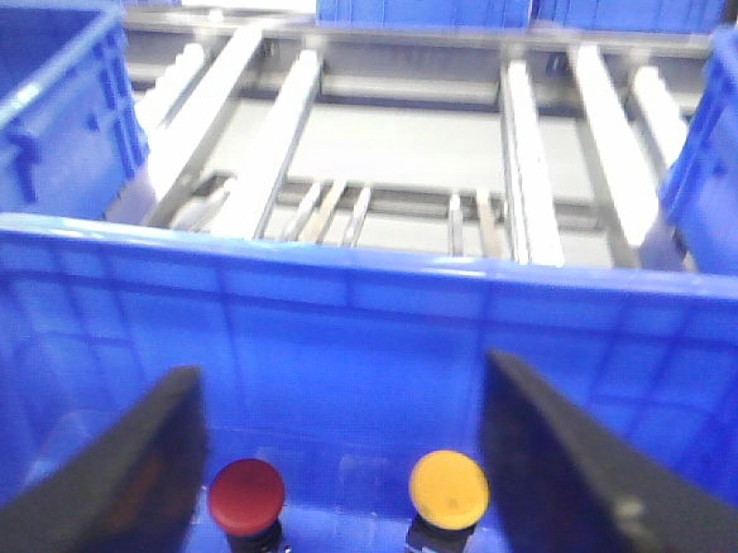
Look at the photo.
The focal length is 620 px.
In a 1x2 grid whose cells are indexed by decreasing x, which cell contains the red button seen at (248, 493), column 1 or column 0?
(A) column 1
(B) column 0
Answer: A
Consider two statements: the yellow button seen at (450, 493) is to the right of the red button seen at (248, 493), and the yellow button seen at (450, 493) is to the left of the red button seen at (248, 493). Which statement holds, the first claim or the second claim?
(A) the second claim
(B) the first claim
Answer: B
